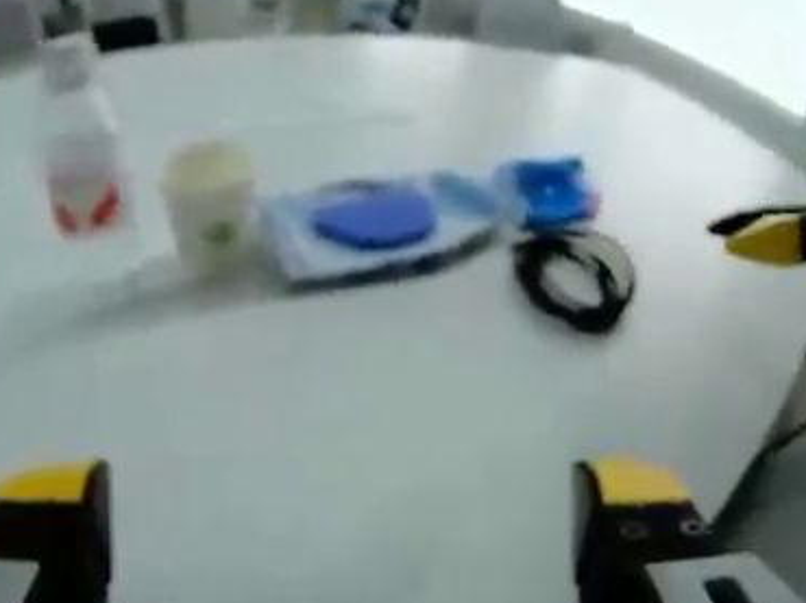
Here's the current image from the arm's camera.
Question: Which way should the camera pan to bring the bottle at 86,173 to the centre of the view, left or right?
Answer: left

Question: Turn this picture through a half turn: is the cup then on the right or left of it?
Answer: right

